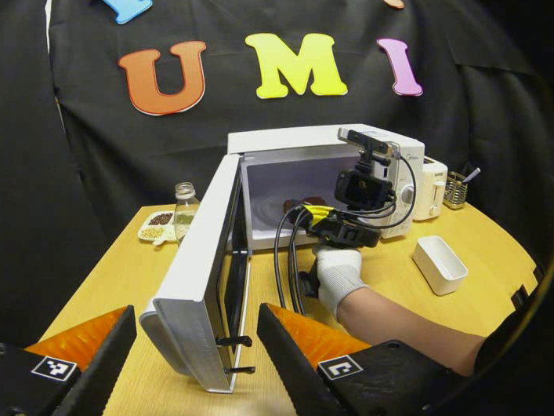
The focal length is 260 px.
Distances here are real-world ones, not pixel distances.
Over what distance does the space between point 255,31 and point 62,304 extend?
53.03 inches

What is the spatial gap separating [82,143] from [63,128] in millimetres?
98

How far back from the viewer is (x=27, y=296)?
1.509 feet

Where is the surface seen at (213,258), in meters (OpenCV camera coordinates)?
(-0.038, 0.036, 0.149)

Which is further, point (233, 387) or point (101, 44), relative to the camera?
point (101, 44)

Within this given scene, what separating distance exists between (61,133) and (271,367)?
93.3 centimetres

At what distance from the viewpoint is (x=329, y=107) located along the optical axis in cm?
84.7

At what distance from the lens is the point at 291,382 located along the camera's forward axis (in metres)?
0.090

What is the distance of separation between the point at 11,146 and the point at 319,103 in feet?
3.442

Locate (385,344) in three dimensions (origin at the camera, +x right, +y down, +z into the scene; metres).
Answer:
(0.054, 0.067, 0.089)

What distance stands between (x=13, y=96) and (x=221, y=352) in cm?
90.5

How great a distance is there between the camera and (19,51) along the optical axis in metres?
0.299

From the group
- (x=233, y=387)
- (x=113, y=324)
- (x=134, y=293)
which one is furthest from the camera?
(x=134, y=293)

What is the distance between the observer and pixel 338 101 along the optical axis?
844mm

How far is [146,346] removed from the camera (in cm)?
28.5

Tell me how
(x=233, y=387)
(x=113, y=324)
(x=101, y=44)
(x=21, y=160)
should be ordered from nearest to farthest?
(x=113, y=324), (x=233, y=387), (x=21, y=160), (x=101, y=44)

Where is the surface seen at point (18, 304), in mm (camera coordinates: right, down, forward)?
(-793, 389, 421)

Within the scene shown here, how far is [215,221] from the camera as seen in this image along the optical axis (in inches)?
7.66

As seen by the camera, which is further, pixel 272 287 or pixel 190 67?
pixel 190 67

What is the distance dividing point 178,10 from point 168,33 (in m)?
0.122

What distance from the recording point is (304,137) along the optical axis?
51.4 cm

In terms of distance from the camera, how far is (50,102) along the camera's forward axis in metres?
0.494

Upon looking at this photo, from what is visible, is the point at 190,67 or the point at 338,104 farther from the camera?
the point at 338,104
